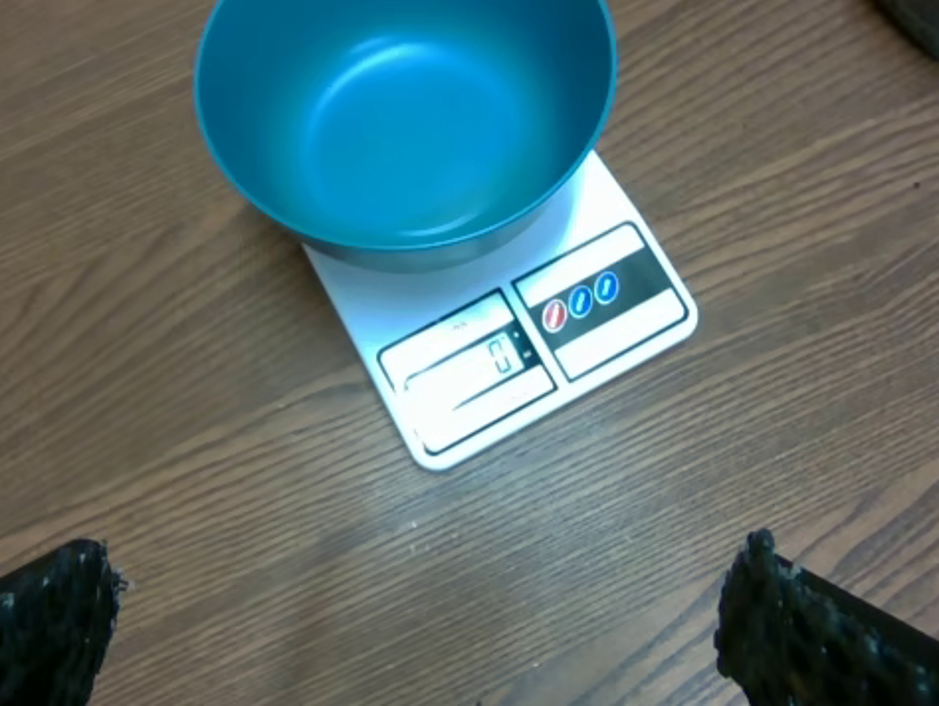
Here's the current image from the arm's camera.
left/right shift for the white scale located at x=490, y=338: Right: 1 inch.
the blue bowl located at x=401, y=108 position wrt fingertips: Left: 1 inch, then up: 2 inches, then forward: 11 inches.
gripper advance to level with the white scale: 8 inches.
